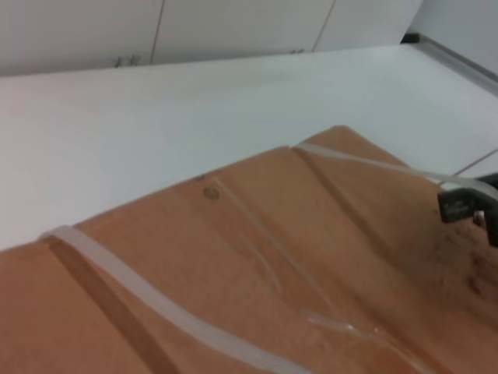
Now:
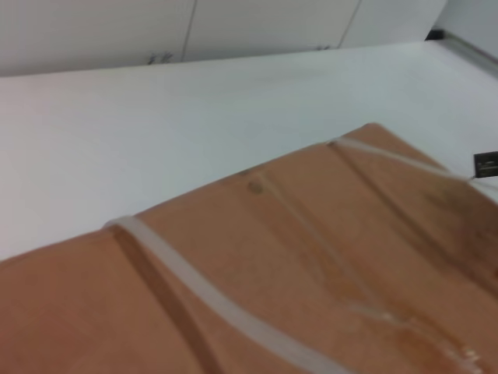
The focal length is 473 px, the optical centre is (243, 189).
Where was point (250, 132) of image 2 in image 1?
[219, 136]
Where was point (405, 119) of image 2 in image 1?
[378, 123]
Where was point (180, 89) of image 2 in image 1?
[146, 93]
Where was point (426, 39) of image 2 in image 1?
[401, 42]
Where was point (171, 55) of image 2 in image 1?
[139, 58]
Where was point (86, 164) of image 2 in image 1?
[42, 171]
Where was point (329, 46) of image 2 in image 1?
[303, 49]
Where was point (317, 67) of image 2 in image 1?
[291, 70]
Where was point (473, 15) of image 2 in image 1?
[448, 19]
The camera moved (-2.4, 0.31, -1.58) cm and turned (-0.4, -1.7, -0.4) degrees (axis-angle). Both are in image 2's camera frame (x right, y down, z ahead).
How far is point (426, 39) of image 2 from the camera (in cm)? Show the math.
Same point in image 1: (401, 42)
Lens distortion: small
With the camera's turn undone = (401, 42) rotated by (0.4, 1.7, 0.4) degrees = (418, 38)
Shift in x = 418 - 426 = -8 px, too small to triangulate
Estimated depth ≈ 125.2 cm
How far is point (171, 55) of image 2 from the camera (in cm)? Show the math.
Same point in image 1: (139, 58)
Lens distortion: small
With the camera's turn undone = (139, 58) rotated by (0.4, 1.7, 0.4) degrees = (154, 55)
Shift in x = 154 - 171 = -17 px
Pixels from centre = 154 - 243 = -89 px
Depth = (focal length * move right - pixels from centre * move ahead) / shift = (473 * (-2.4) - (-89) * (-1.58)) / (-17) = (-1135.2 - 140.62) / (-17) = -1275.82 / (-17) = 75.0 cm
